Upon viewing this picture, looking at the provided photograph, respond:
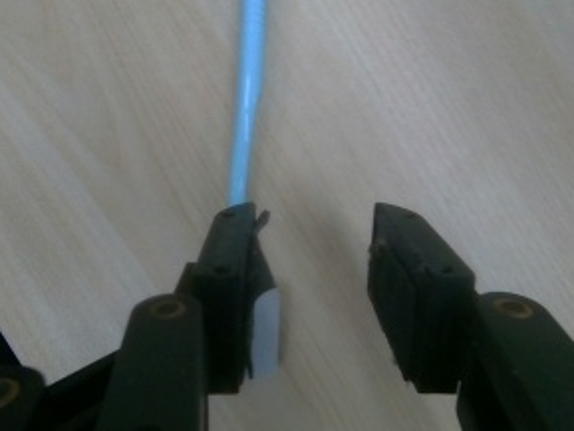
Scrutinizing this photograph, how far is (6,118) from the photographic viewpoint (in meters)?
0.136

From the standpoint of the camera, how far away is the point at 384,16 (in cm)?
13.1

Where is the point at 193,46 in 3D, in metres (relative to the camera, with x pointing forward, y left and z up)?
(0.133, 0.029, 0.053)

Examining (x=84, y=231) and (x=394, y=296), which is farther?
(x=84, y=231)

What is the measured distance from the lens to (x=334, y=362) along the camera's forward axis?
144mm

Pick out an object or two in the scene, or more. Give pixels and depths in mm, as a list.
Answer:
- blue toothbrush (247, 110): 129 mm

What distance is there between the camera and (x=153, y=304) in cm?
6.9

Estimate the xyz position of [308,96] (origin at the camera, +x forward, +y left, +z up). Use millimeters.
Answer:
(134, -7, 37)

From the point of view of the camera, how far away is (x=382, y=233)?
0.301ft

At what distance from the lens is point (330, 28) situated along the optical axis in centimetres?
13.2

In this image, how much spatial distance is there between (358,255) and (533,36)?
0.085m

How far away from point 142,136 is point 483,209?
0.111 meters

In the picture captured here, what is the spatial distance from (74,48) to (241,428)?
13.6cm

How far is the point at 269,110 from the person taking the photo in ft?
0.443

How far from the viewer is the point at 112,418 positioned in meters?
0.048

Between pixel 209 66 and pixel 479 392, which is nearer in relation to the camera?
pixel 479 392

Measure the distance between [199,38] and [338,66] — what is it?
4.4 centimetres
